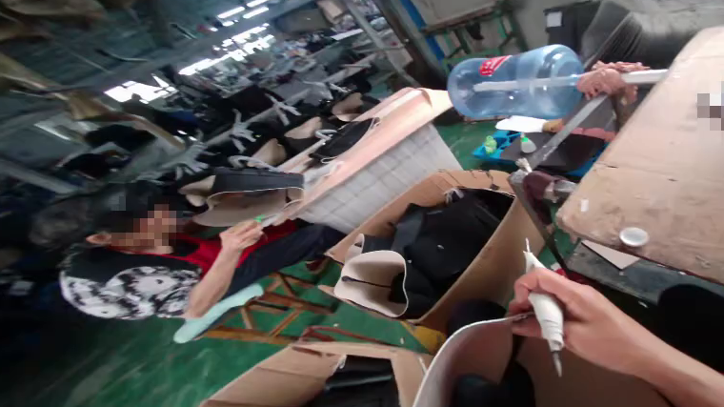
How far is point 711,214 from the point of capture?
25.2 centimetres

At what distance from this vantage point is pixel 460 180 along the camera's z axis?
1128 mm

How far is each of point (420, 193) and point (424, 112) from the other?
0.468m

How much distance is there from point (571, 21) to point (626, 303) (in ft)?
5.578

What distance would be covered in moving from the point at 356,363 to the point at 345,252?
535 mm

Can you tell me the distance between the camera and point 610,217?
33.7cm

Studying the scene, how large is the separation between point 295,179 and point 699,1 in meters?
1.604

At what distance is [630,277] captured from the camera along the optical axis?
0.679 meters

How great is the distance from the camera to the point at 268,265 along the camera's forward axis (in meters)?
1.279

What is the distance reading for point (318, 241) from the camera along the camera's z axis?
1.286 meters

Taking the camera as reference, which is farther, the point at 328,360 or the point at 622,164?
the point at 328,360

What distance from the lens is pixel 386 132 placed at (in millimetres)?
1278

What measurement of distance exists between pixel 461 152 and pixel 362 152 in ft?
2.618

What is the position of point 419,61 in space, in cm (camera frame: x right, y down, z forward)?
(43.1, -151.9, 227.6)

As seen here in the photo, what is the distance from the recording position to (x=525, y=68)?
2.060ft

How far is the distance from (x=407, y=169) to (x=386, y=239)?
392 millimetres

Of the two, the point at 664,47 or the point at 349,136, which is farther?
the point at 349,136

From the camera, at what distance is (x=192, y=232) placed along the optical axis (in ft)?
6.170

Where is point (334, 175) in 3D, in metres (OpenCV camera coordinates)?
(-0.092, -0.142, 1.191)

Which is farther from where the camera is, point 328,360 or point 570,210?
point 328,360

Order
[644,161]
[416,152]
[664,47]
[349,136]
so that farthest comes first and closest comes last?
[349,136]
[416,152]
[664,47]
[644,161]

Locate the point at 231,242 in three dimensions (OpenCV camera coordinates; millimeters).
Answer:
(-343, 138, 1052)

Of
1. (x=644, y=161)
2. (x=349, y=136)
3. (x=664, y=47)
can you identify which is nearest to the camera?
(x=644, y=161)
